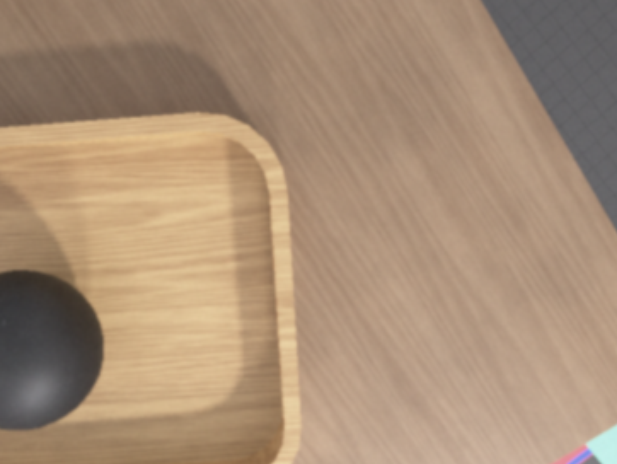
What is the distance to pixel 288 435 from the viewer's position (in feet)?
0.89

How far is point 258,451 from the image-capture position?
0.973ft

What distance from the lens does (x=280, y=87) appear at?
283 millimetres

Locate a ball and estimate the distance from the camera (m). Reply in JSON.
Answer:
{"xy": [19, 350], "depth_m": 0.219}

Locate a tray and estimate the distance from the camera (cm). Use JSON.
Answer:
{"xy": [70, 212], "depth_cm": 27.8}

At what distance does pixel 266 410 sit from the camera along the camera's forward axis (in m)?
0.29

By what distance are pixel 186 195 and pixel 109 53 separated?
0.07 metres

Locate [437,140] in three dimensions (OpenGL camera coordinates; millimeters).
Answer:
(56, 39, -291)

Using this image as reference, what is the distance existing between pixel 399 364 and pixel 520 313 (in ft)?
0.20

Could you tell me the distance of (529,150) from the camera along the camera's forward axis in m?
0.29

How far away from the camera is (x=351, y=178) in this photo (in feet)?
0.95

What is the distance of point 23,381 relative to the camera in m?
0.22

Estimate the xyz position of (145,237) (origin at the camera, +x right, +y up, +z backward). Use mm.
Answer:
(-74, -3, -282)

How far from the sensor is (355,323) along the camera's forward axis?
29.7cm
